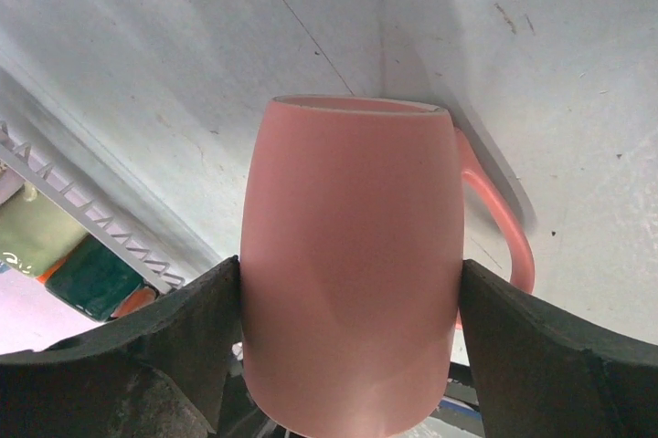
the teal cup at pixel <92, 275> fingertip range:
0.445 m
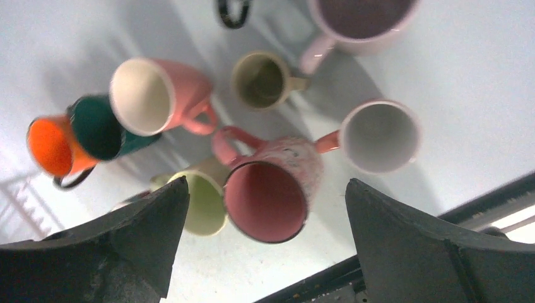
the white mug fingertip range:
0.202 m
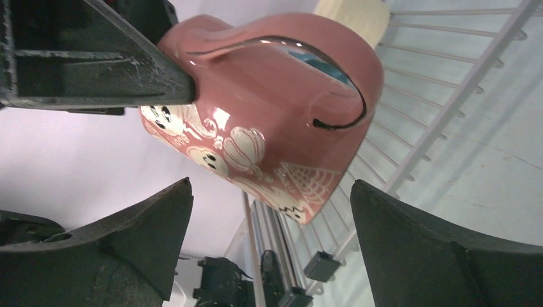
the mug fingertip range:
0.037 m
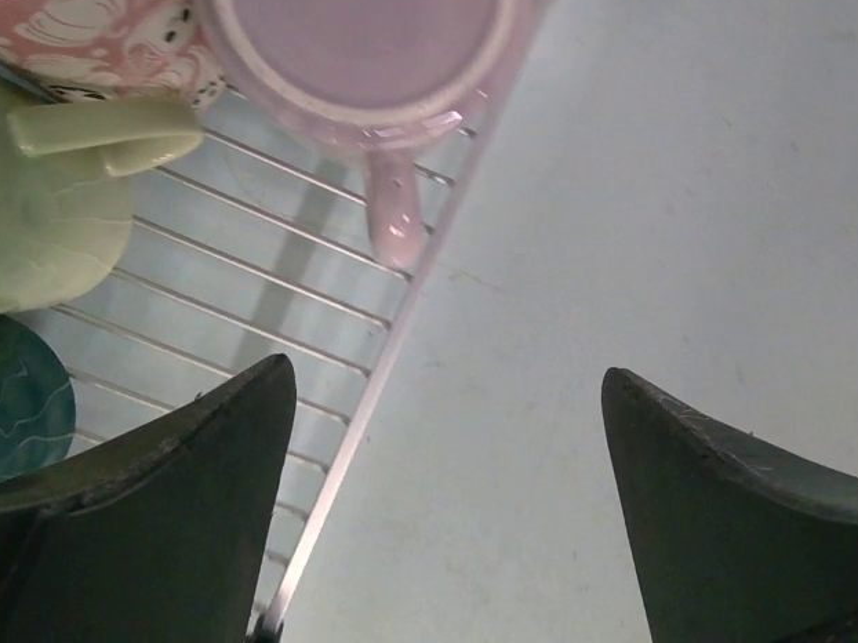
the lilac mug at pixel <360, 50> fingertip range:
0.103 m
